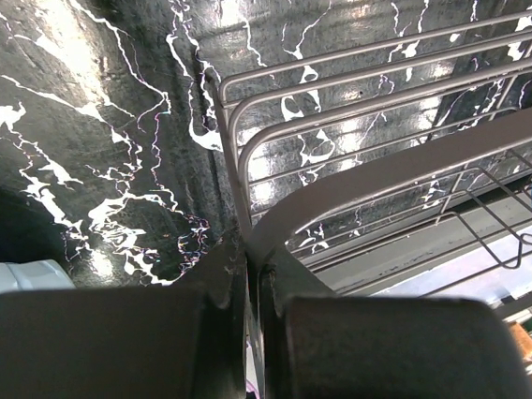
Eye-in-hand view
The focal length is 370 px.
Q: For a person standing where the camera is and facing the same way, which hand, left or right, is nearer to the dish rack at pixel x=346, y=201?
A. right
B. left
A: A. right
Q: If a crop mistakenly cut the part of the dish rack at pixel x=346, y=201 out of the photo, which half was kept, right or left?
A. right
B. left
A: B. left
